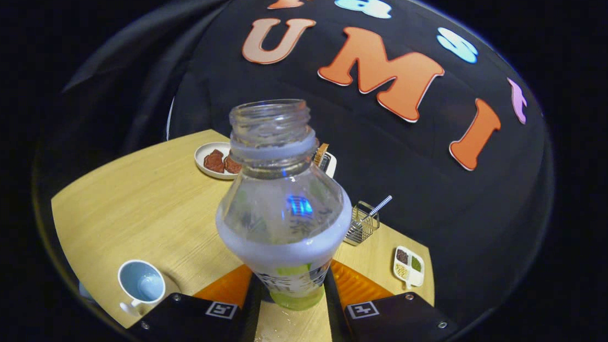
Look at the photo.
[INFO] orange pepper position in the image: not found
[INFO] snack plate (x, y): (213,160)
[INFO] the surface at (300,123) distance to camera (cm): 6.6
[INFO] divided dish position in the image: (409,266)
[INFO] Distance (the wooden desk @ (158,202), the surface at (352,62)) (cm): 71.4
